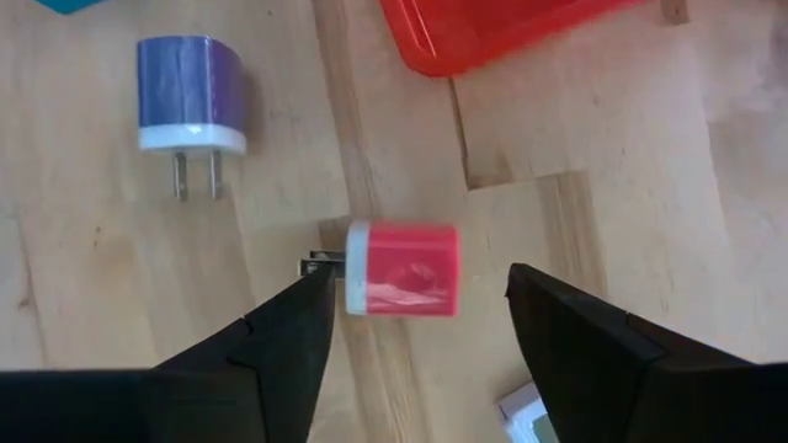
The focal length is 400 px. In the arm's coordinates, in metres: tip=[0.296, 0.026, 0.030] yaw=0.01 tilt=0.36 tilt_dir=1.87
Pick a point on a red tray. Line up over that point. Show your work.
Red tray: pixel (452, 32)
Where the gripper would land: (431, 277)
Error right in the image: about 0.007 m
Error up in the image: about 0.083 m
Image right, in the arm's axes = (cos(yaw), sin(yaw)) = (cos(0.01), sin(0.01)) = (1.000, 0.010)
Image up, in the arm's axes = (-sin(yaw), cos(yaw)) = (-0.010, 1.000)
Move = error right * image right + error up * image up = 0.007 * (1.000, 0.010) + 0.083 * (-0.010, 1.000) = (0.006, 0.083) m
New position = tip + move = (0.296, 0.026) + (0.006, 0.083) = (0.302, 0.109) m
Length of the move = sqrt(0.006^2 + 0.083^2) = 0.083 m
Lined up to begin with (within 0.02 m)? 0.083 >= 0.02, so no
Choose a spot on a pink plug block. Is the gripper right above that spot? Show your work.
Pink plug block: pixel (403, 256)
Where the gripper would land: (431, 277)
Error right in the image: about -0.008 m
Error up in the image: about 0.006 m
Image right, in the arm's axes = (cos(yaw), sin(yaw)) = (cos(0.01), sin(0.01)) = (1.000, 0.010)
Image up, in the arm's axes = (-sin(yaw), cos(yaw)) = (-0.010, 1.000)
Move = error right * image right + error up * image up = -0.008 * (1.000, 0.010) + 0.006 * (-0.010, 1.000) = (-0.008, 0.006) m
New position = tip + move = (0.296, 0.026) + (-0.008, 0.006) = (0.288, 0.032) m
Length of the move = sqrt((-0.008)^2 + 0.006^2) = 0.010 m
Lined up (within 0.02 m)? 0.010 < 0.02, so yes
